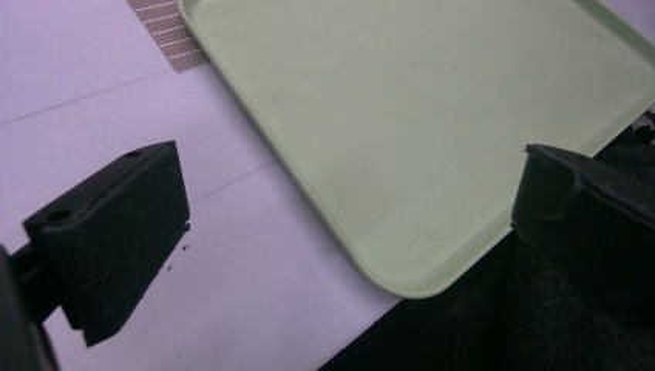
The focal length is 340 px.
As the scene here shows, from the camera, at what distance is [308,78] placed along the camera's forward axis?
0.235m

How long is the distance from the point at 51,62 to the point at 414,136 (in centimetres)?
23.3

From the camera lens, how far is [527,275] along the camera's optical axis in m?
0.234

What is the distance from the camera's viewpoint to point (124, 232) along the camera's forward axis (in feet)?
0.217

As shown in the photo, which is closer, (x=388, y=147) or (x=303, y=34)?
(x=388, y=147)

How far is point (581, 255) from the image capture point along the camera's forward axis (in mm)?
67

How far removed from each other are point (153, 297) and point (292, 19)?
21.5 cm

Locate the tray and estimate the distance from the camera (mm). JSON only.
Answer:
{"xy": [431, 116], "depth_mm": 240}

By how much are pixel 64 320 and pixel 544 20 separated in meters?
0.431

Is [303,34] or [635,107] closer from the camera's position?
[303,34]

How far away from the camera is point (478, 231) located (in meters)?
0.206

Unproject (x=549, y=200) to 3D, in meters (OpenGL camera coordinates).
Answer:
(0.049, -0.003, -0.074)

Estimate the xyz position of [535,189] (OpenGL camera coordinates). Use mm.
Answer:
(48, -1, -78)

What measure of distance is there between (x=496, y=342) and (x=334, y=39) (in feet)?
0.813

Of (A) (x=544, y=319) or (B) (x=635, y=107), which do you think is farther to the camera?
(B) (x=635, y=107)

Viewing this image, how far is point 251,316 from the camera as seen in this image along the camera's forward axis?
0.162 meters

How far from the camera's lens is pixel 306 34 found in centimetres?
25.3

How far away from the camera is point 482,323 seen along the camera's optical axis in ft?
0.757
